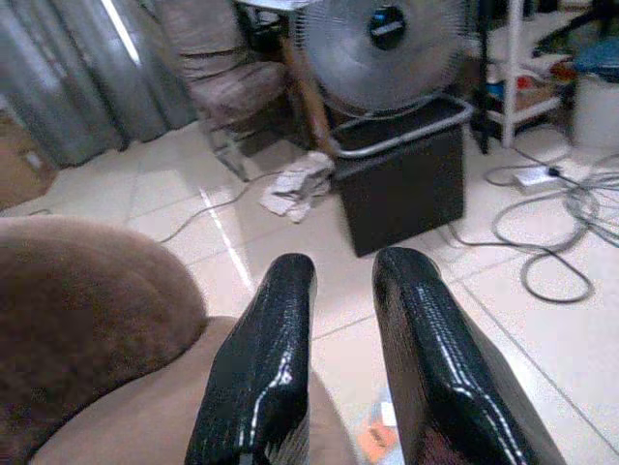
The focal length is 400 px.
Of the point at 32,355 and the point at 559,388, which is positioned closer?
the point at 32,355

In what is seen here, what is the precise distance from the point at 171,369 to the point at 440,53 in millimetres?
937

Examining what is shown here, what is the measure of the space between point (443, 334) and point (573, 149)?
1.542 metres

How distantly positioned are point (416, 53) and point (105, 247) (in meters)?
0.831

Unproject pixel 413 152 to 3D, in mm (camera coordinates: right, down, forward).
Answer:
(261, -210, 1024)

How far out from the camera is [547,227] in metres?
1.093

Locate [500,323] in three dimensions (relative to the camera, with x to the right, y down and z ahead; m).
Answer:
(0.438, 0.209, 0.917)

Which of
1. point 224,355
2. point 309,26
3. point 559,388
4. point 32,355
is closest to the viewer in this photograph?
point 224,355

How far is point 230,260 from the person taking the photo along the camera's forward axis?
1.349 metres

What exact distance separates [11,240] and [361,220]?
2.608 feet

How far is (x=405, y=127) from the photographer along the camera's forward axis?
106.5cm

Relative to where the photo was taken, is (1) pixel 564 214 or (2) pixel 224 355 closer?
(2) pixel 224 355

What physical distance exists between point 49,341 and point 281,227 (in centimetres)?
90.7

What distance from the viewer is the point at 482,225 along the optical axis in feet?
3.822

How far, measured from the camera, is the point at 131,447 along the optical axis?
1.720 feet

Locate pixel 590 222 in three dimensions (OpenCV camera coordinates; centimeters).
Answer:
(75.6, -3.1, 106.9)

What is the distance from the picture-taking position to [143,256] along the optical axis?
0.586 meters

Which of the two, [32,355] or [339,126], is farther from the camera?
[339,126]

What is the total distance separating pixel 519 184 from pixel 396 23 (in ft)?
2.131

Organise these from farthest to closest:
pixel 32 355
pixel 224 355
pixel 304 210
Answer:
pixel 304 210 > pixel 32 355 > pixel 224 355

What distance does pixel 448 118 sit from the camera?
3.415 feet

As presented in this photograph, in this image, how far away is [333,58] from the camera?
0.961 m

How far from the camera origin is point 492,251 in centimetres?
107.8
